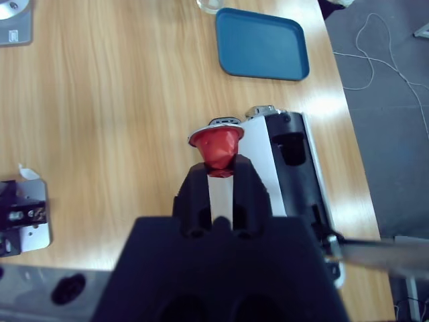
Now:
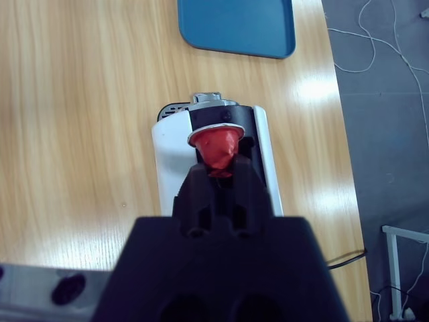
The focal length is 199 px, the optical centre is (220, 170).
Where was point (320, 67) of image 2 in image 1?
[330, 86]
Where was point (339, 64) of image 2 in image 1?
[343, 83]
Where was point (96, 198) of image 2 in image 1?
[158, 193]
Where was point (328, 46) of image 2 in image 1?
[336, 69]
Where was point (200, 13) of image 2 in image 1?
[233, 48]
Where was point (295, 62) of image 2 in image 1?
[310, 83]
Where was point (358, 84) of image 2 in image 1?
[360, 101]
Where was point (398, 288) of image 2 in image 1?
[415, 299]
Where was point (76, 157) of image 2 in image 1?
[143, 160]
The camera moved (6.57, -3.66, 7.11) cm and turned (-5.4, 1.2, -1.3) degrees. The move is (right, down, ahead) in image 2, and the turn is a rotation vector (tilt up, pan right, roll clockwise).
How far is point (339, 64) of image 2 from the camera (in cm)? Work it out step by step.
In image 1: (343, 83)
Lens distortion: small
With the camera's turn undone = (343, 83) rotated by (5.4, -1.2, 1.3) degrees = (345, 64)
Shift in x = 345 - 339 = 6 px, too small to triangulate
Depth ≈ 143.8 cm
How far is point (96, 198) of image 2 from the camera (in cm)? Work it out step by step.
In image 1: (158, 193)
Lens distortion: small
With the camera's turn undone = (158, 193) rotated by (5.4, -1.2, 1.3) degrees = (153, 173)
Shift in x = 153 - 96 = 57 px
Pixels from centre = 153 - 220 = -67 px
Depth = (focal length * move right - pixels from centre * move ahead) / shift = (199 * 6.57 - (-67) * 7.11) / 57 = (1307.43 - (-476.37)) / 57 = 1783.8 / 57 = 31.3 cm
